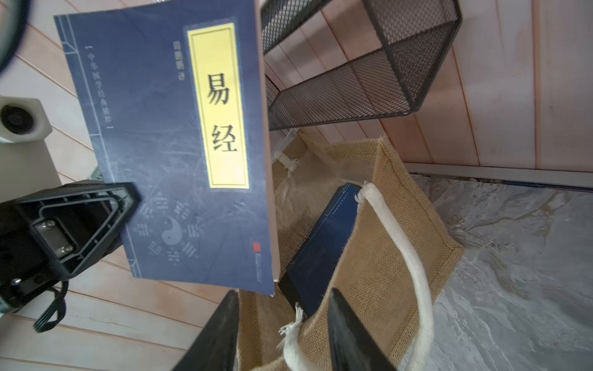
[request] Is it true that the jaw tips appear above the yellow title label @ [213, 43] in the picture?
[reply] no
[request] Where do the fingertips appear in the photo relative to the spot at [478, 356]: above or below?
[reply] above
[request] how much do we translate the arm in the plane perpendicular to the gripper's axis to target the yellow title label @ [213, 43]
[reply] left: 4.0 cm / up: 10.1 cm
